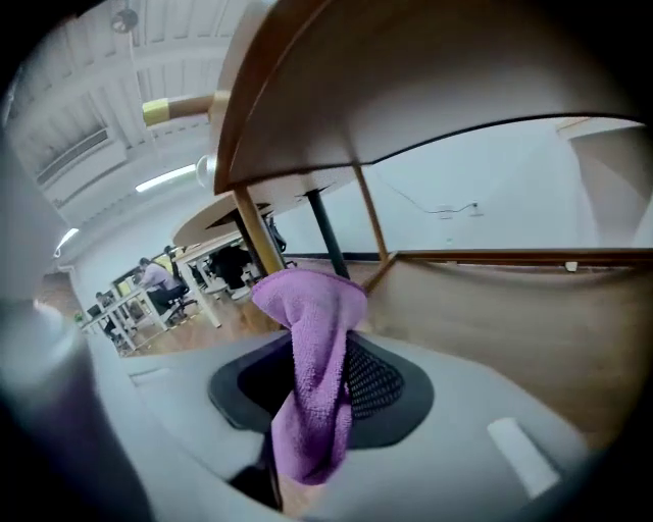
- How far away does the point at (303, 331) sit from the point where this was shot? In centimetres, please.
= 8.4
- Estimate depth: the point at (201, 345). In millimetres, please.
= 1075
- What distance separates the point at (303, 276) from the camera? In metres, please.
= 0.095
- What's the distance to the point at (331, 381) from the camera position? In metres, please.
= 0.082
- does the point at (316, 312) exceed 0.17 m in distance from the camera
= no
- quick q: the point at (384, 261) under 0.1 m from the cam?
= no
